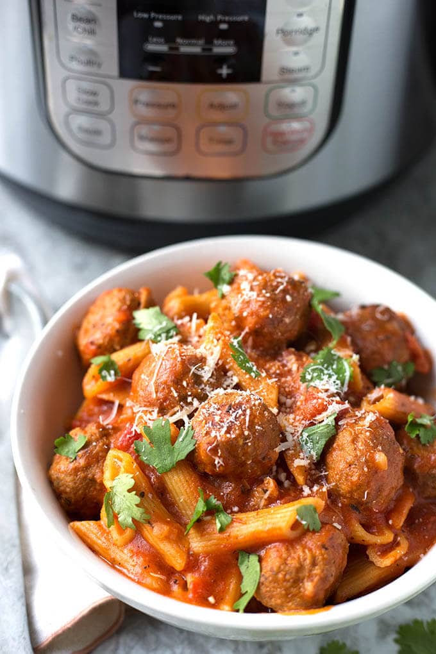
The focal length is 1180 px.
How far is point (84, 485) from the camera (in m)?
0.50
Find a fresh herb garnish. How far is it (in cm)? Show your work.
Position in the image: (164, 445)
Edge pixels: (136, 452), (194, 438)
Apparent span = √((194 − 136)² + (452 − 438)²) = 60 px
Actual span ≈ 2.5 cm
Depth = focal length × actual span ÷ apparent span = 1180 × 2.5 ÷ 60 = 49.2 cm
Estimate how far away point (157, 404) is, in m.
0.50
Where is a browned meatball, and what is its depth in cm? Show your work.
Position in the image: (365, 461)
Edge pixels: (361, 411), (371, 509)
Apparent span = √((371 − 361)² + (509 − 411)²) = 99 px
Actual span ≈ 4.1 cm
Depth = focal length × actual span ÷ apparent span = 1180 × 4.1 ÷ 99 = 48.9 cm
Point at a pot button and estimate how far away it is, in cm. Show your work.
Position in the image: (221, 140)
Edge pixels: (197, 140), (246, 139)
Apparent span = √((246 − 197)² + (140 − 139)²) = 49 px
Actual span ≈ 2.5 cm
Depth = focal length × actual span ÷ apparent span = 1180 × 2.5 ÷ 49 = 60.2 cm
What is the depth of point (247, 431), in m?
0.47
